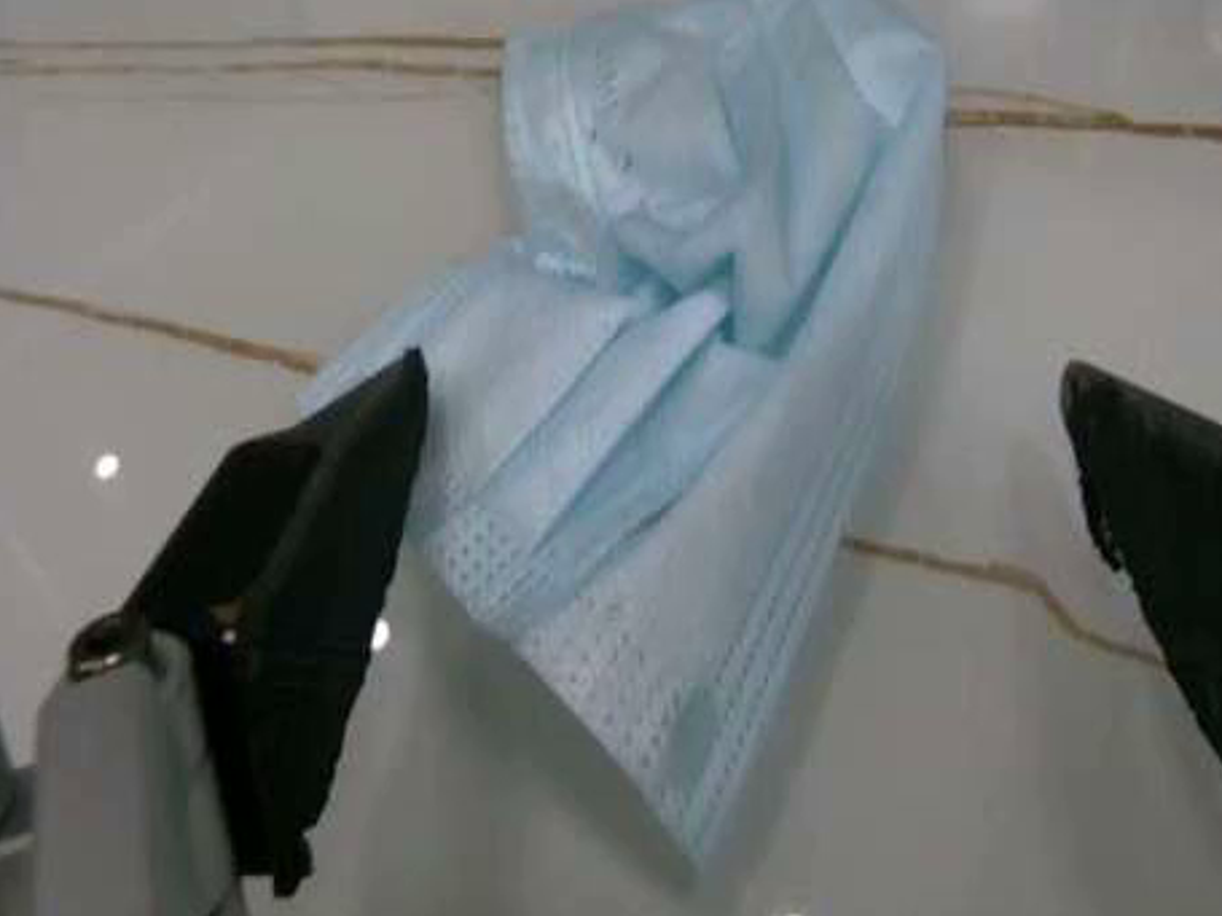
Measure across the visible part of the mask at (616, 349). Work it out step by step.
Real size ≈ 7.7 cm
Edge pixels: (446, 279), (873, 456)
Size in pixels = √((873 − 446)² + (456 − 279)²) = 462 px
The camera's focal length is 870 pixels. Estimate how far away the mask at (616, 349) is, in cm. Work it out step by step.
Depth = focal length × real size / size in pixels = 870 × 7.7 / 462 = 14.5 cm
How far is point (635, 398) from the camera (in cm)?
13.1
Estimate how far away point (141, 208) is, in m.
0.200
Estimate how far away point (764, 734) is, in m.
0.112
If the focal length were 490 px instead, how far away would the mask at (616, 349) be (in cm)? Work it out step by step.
Depth = focal length × real size / size in pixels = 490 × 7.7 / 462 = 8.2 cm
